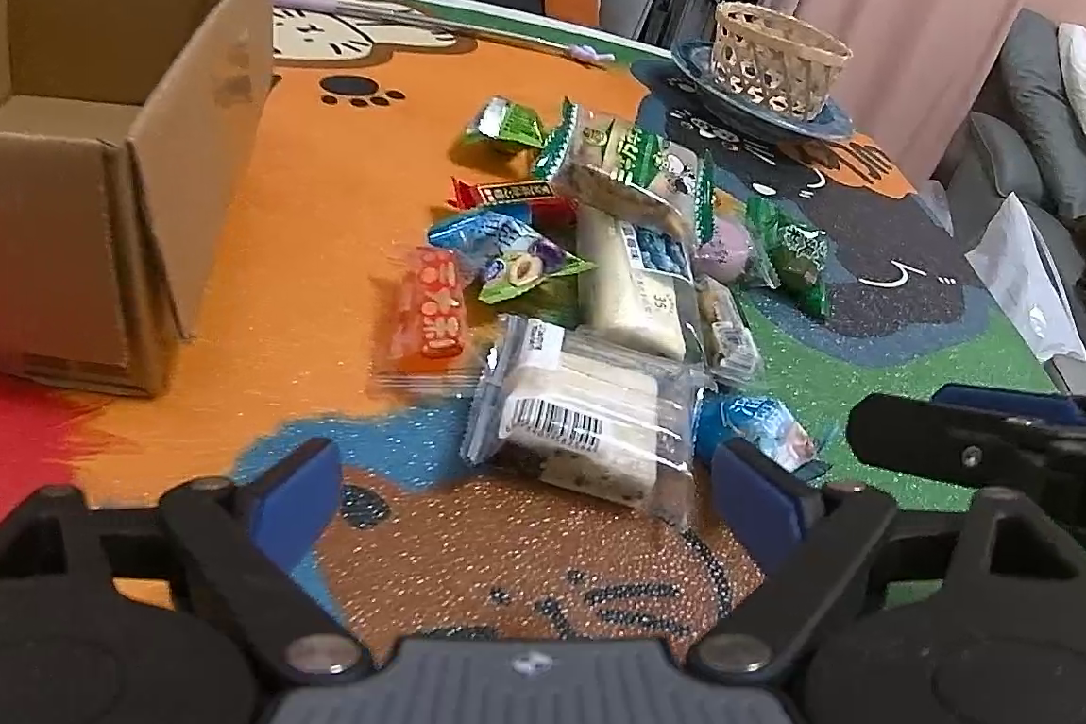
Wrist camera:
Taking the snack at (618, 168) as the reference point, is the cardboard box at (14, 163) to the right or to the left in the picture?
left
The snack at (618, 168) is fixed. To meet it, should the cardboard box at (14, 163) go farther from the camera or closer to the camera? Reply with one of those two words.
farther
